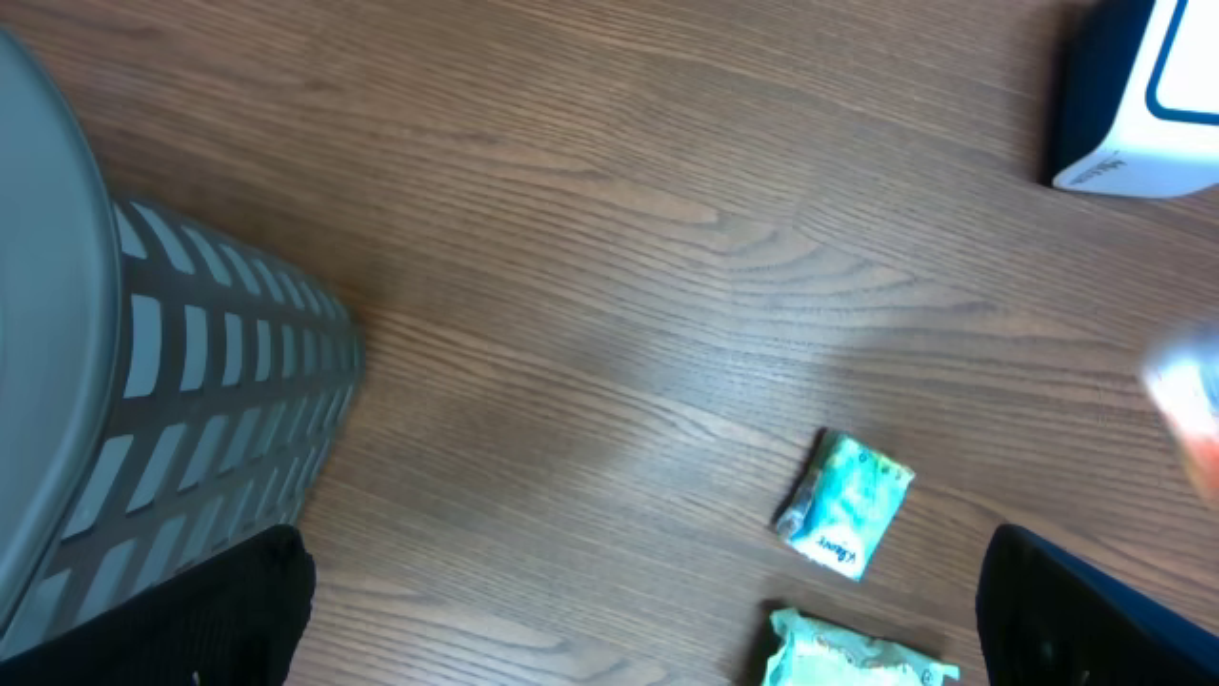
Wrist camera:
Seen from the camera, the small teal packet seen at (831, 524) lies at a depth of 35 centimetres.
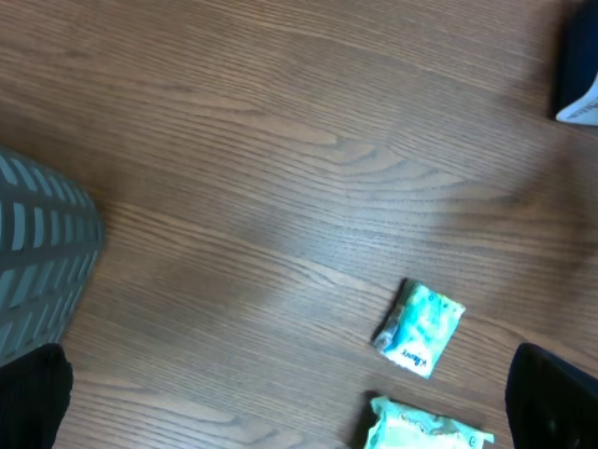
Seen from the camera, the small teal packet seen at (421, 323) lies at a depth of 35 centimetres.
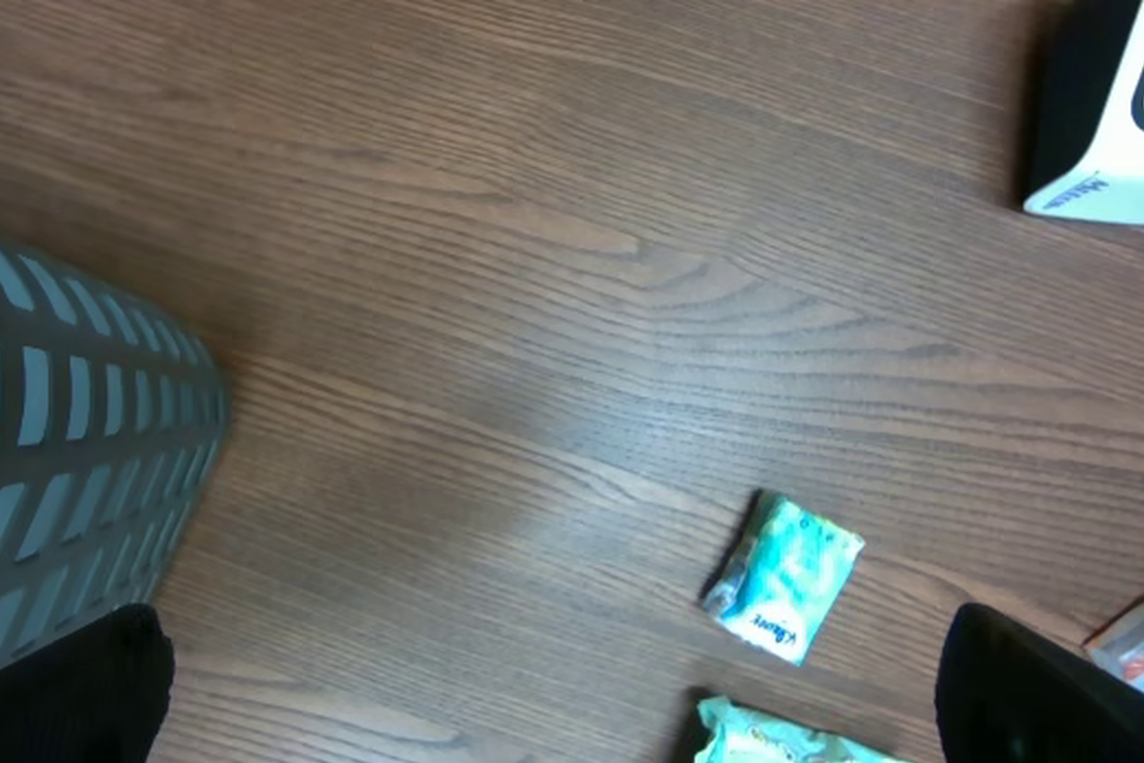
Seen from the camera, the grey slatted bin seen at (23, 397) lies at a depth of 17 centimetres.
